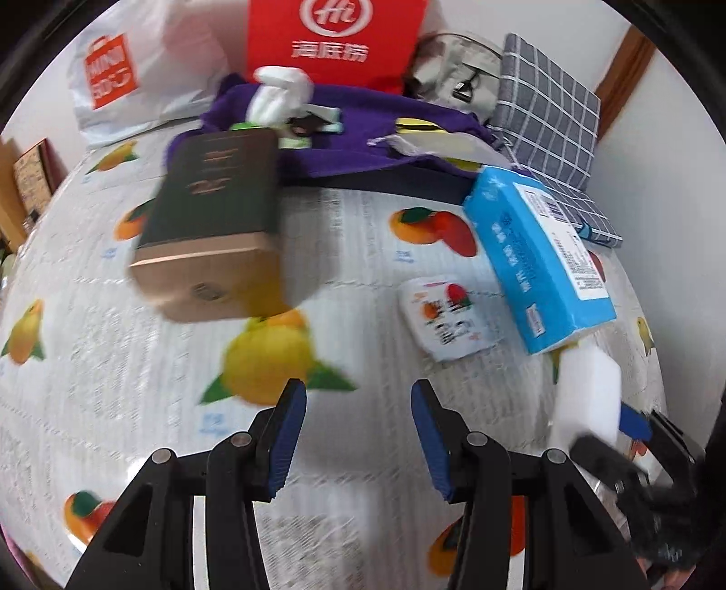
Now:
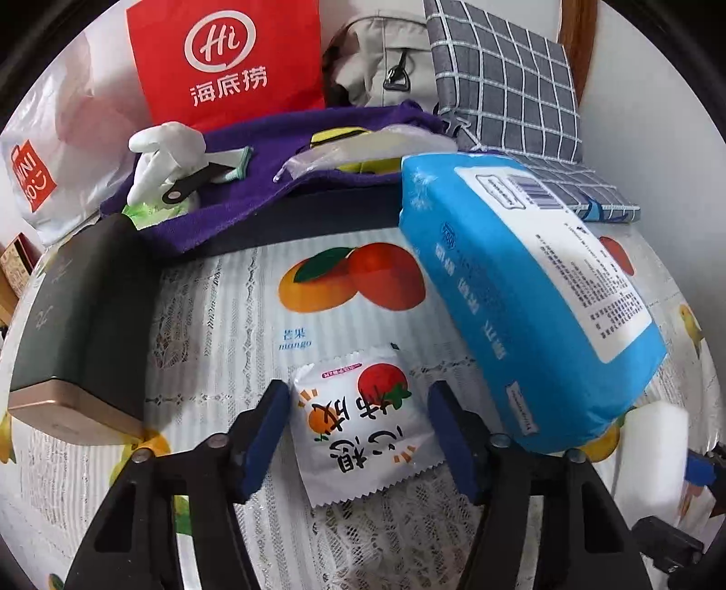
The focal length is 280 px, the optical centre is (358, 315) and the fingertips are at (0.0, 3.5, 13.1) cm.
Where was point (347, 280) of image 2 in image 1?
[433, 230]
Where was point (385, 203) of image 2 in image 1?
[458, 188]
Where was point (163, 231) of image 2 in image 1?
[300, 156]
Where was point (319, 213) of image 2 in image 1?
[418, 181]
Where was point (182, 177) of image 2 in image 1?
[295, 117]
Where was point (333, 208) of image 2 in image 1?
[428, 181]
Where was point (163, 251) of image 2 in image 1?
[293, 172]
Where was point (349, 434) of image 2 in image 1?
[445, 321]
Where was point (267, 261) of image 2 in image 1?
[376, 202]
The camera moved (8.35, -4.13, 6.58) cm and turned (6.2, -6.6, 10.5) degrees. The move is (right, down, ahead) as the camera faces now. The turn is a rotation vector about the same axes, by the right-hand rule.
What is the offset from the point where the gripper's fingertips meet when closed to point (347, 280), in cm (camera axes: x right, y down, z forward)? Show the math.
Same point in image 1: (433, 230)
Lens distortion: small
Corrected for the turn = (433, 230) rotated by (-6.2, 6.6, -10.5) degrees = (451, 245)
Shift in x = 451 − 347 = 104 px
Pixels from centre = 451 − 358 = 93 px
Depth = (focal length × move right − pixels from centre × move ahead) / shift = (280 × 8.35 − 93 × 6.58) / 104 = (2338 − 611.94) / 104 = 1726.06 / 104 = 16.6 cm
Right of the camera = (x − centre x) × depth / focal length = (347 − 358) × 16.6 / 280 = -0.7 cm
Down from the camera = (y − centre y) × depth / focal length = (280 − 315) × 16.6 / 280 = -2.1 cm
From the fingertips = (right, down, depth) − fingertips = (-0.7, -2.1, 16.6) − (0.0, 3.5, 13.1) = (-0.7, -5.6, 3.5) cm
Would the fingertips close on that exact spot? no
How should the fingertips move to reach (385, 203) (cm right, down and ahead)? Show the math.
Same point in image 1: (458, 188)
Lens distortion: too large to triangulate
Estimated depth ≈ 16.4 cm
Right of the camera ≈ 1.7 cm
Down from the camera ≈ -7.0 cm
From the fingertips = (right, down, depth) − fingertips = (1.7, -7.0, 16.4) − (0.0, 3.5, 13.1) = (1.7, -10.5, 3.3) cm
Would the fingertips close on that exact spot? no
